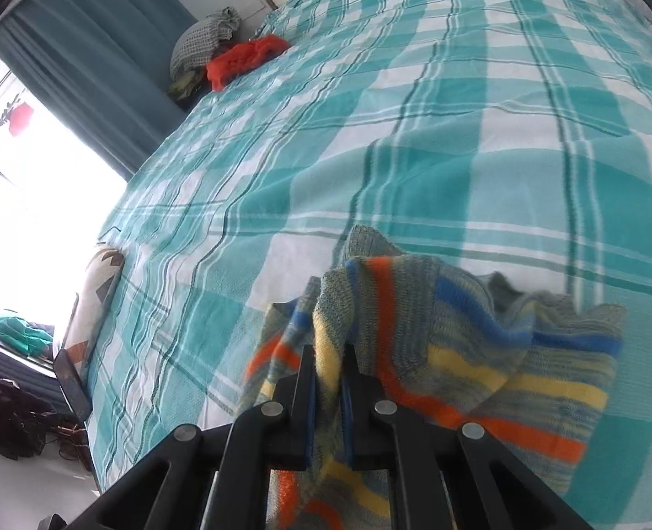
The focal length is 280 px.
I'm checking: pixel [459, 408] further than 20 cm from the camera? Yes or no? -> no
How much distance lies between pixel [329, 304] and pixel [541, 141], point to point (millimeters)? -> Roughly 206 mm.
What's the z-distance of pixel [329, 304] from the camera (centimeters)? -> Close to 9.7 cm.
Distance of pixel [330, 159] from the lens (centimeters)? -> It's 25.5 cm away.
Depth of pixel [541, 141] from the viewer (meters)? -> The camera is 0.153 m from pixel [541, 141].
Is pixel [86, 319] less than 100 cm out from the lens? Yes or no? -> yes
